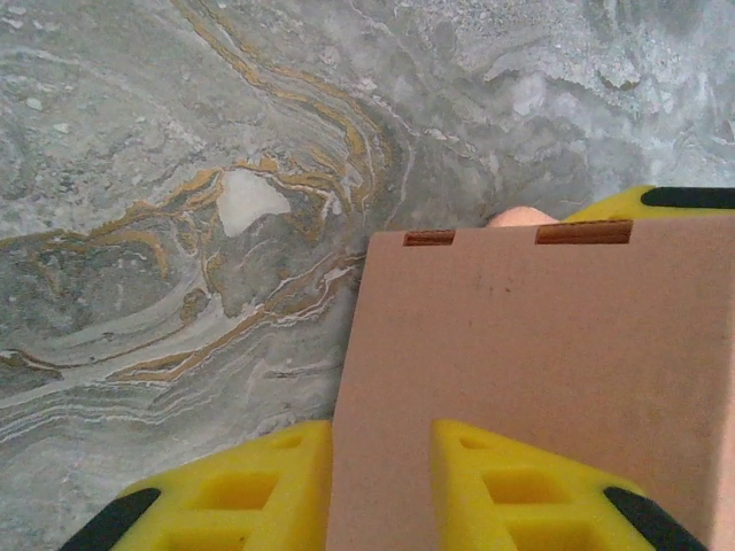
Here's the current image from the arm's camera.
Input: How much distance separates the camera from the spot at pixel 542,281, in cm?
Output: around 9.9 centimetres
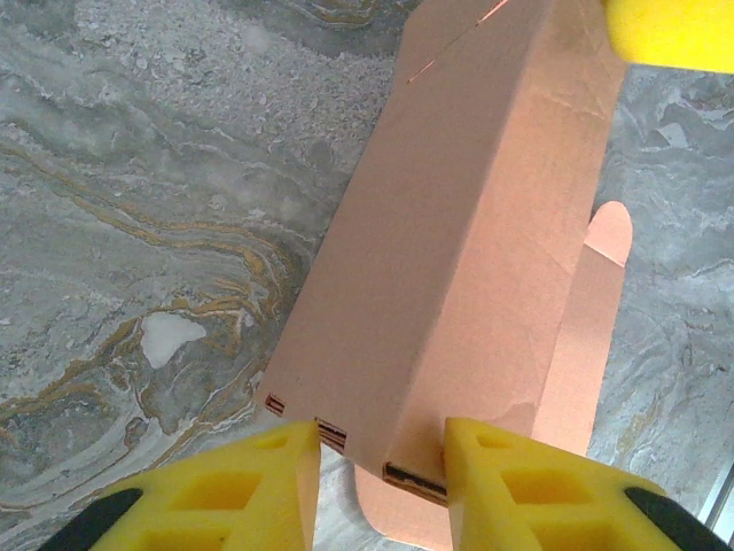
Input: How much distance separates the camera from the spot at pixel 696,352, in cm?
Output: around 31.2 centimetres
